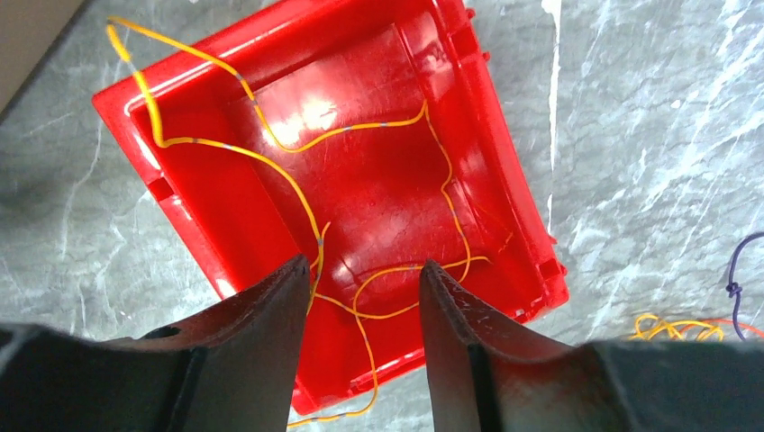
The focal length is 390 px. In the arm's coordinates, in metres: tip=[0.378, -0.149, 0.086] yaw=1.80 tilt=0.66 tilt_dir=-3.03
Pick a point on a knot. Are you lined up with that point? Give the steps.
Knot: pixel (733, 288)
Spot straight below the gripper: (359, 220)
Gap right in the image ≈ 0.234 m
Gap up in the image ≈ -0.044 m
Image right, in the arm's axes = (cos(yaw), sin(yaw)) = (cos(1.80), sin(1.80)) = (-0.227, 0.974)
Image up, in the arm's axes = (-sin(yaw), cos(yaw)) = (-0.974, -0.227)
Move = gap right * image right + gap up * image up = 0.234 * (-0.227, 0.974) + (-0.044) * (-0.974, -0.227) = (-0.010, 0.238) m
Target = tip + move = (0.378, -0.149) + (-0.010, 0.238) = (0.368, 0.089) m
Distance to move = sqrt((-0.010)^2 + 0.238^2) = 0.238 m
Lined up (within 0.02 m)? 0.238 >= 0.02, so no
